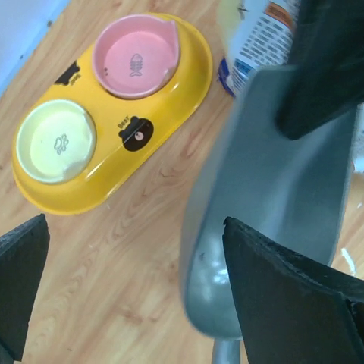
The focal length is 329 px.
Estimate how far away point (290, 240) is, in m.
0.166
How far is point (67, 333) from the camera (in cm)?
48.0
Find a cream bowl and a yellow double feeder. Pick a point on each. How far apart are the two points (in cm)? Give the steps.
Cream bowl: at (55, 142), depth ≈ 51.4 cm
Yellow double feeder: at (190, 83), depth ≈ 46.8 cm
Offset across the image ≈ 21.9 cm
Depth offset = 51.4 - 46.8 = 4.6 cm
Distance = sqrt(offset across the image^2 + depth offset^2) = sqrt(21.9^2 + 4.6^2) = 22.4 cm
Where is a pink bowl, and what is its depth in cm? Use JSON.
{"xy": [136, 57], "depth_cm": 50.0}
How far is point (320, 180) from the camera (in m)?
0.154
